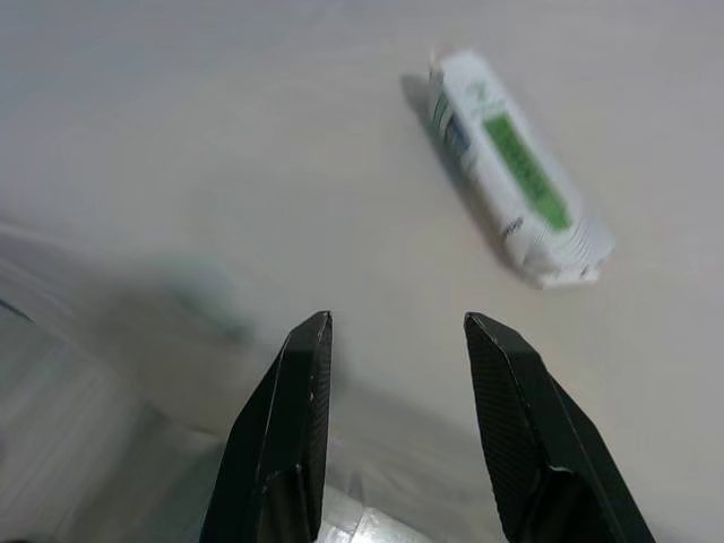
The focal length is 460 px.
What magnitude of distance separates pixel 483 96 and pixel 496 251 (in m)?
0.087

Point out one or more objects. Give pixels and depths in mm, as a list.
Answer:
- white green-labelled packet (514, 170): 238 mm

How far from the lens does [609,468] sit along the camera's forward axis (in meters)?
0.067

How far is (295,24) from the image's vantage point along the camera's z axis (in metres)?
0.336

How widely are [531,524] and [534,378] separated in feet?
0.075

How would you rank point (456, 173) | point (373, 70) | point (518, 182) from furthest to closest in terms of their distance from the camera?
point (373, 70), point (456, 173), point (518, 182)

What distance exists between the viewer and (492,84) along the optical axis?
10.18 inches

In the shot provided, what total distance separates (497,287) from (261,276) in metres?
0.121

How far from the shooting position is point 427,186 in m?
0.266

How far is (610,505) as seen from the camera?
0.063m

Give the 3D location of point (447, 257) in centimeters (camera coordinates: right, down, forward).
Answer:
(4.6, -0.7, 24.4)

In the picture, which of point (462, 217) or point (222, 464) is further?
point (462, 217)

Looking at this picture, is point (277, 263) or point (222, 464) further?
point (277, 263)

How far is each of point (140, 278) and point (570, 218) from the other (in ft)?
0.740

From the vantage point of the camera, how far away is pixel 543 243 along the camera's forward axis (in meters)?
0.219

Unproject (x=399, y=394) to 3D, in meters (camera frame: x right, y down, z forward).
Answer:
(0.018, 0.058, 0.215)

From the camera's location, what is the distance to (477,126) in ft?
0.817

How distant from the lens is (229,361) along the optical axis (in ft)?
0.804
